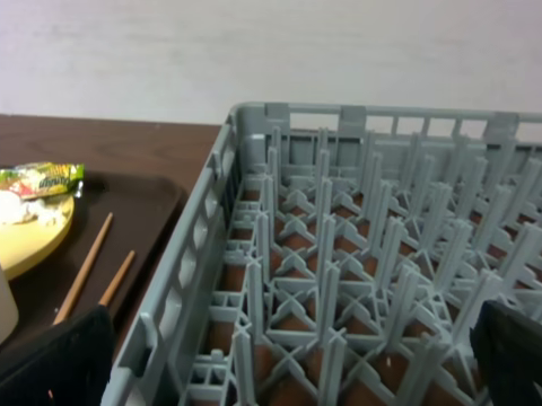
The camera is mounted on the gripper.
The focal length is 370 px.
Prompt: Is it true that advancing the gripper 0.23 m would make its fingertips undershoot the dark brown serving tray at <143, 199>? Return a boolean.
Response: True

Prompt: Quick one: left or right to back the gripper off from the dark brown serving tray at <143, 199>?
Response: Right

